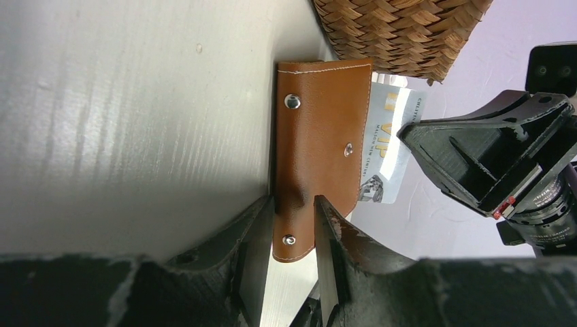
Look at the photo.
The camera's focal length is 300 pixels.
Question: Alignment check: must the silver credit card at (394, 143) move left or right in the picture to be in line with the fixed gripper? Return JSON.
Answer: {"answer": "left"}

Question: Does the gripper's current heading miss the leather at (319, 137) by a distance exceeding 1 cm? Return JSON.
Answer: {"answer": true}

Question: Advancing 9.5 cm: do the gripper fingertips pass the silver credit card at (394, 143)? Return JSON.
Answer: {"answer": true}

